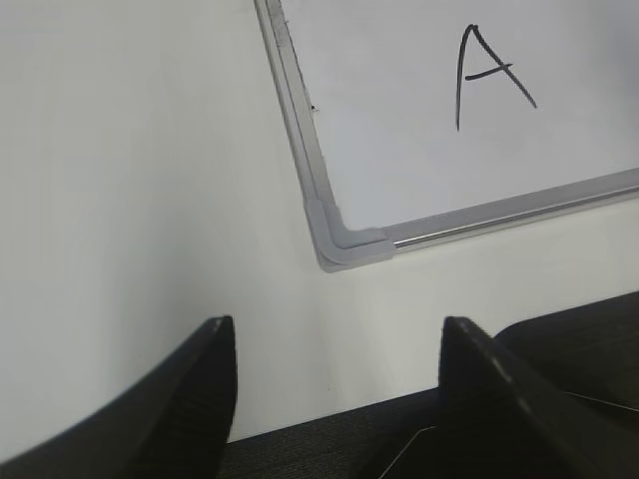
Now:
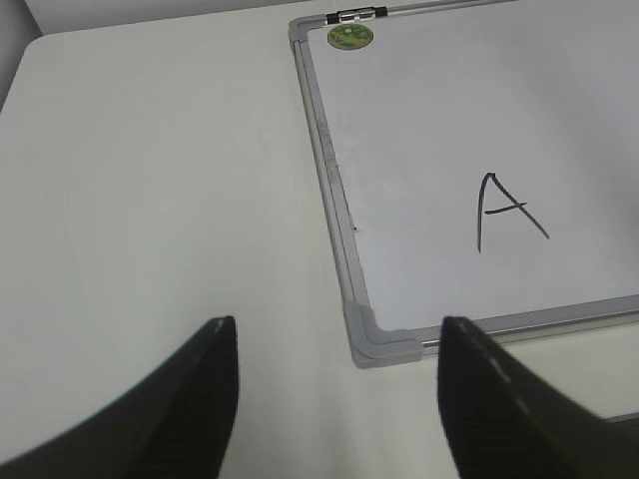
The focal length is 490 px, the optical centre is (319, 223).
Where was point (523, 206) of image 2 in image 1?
[509, 67]
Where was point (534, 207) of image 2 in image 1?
[521, 68]
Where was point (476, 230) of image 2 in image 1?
[455, 101]
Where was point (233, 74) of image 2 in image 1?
out of view
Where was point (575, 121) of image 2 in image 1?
out of view
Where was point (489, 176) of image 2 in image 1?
[471, 29]
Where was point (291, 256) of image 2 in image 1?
[238, 146]
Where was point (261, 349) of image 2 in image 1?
[213, 260]
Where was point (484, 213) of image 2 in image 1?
[464, 78]
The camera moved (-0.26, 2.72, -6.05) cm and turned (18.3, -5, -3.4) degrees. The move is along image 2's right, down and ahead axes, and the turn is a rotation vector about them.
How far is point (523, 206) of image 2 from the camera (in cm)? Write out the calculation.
In image 1: (509, 67)
Lens distortion: small
With the camera's turn undone = (509, 67) rotated by (-18.3, 5, 3.4) degrees = (555, 238)
Parallax in x = 555 - 523 = 32 px
Pixels from centre = 555 - 319 = 236 px
Depth = (focal length * move right - pixels from centre * move ahead) / parallax = (490 * (-0.26) - 236 * (-6.05)) / 32 = (-127.4 - (-1427.8)) / 32 = 1300.4 / 32 = 40.6 cm
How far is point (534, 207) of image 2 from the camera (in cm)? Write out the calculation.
In image 1: (521, 68)
Lens distortion: small
With the camera's turn undone = (521, 68) rotated by (-18.3, 5, 3.4) degrees = (567, 240)
Parallax in x = 567 - 534 = 33 px
Pixels from centre = 567 - 319 = 248 px
Depth = (focal length * move right - pixels from centre * move ahead) / parallax = (490 * (-0.26) - 248 * (-6.05)) / 33 = (-127.4 - (-1500.4)) / 33 = 1373 / 33 = 41.6 cm
